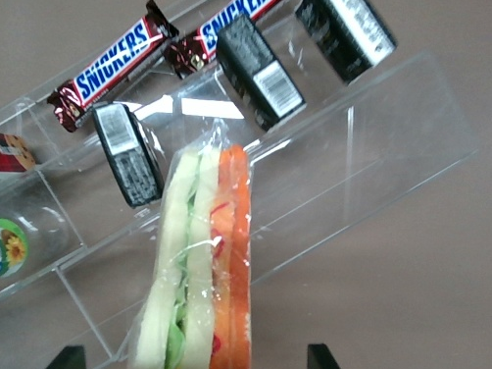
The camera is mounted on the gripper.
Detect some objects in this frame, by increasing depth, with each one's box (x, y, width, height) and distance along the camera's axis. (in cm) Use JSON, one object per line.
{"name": "Snickers chocolate bar", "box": [217, 15, 88, 116], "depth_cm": 25.1}
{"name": "Snickers chocolate bar", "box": [92, 103, 72, 105], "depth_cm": 25.6}
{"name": "Snickers chocolate bar", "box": [47, 0, 130, 132], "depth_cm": 33.8}

